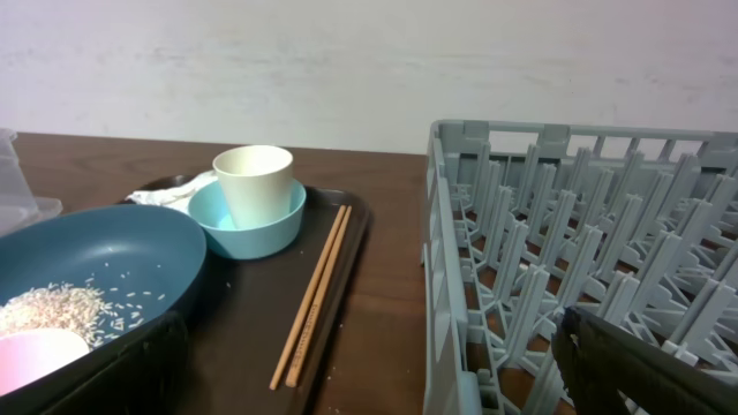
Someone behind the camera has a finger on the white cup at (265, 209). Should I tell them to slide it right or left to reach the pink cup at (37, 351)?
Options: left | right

left

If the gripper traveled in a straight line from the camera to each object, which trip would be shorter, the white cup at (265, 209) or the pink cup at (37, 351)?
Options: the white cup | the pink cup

the pink cup

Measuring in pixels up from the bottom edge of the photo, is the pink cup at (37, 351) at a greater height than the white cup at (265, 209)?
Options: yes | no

no

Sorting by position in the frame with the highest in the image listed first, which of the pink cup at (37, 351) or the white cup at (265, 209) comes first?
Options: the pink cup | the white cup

the white cup

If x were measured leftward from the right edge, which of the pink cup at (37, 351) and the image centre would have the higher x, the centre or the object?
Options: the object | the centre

the object

